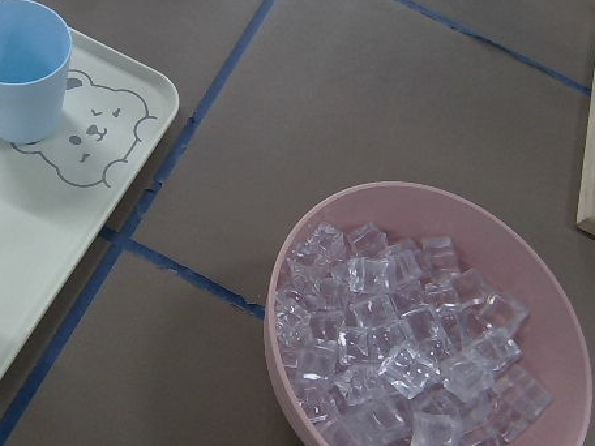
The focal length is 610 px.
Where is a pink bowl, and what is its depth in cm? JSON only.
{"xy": [410, 210], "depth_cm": 41.7}
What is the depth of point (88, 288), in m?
0.42
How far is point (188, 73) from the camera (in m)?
0.53
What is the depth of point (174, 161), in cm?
48.5
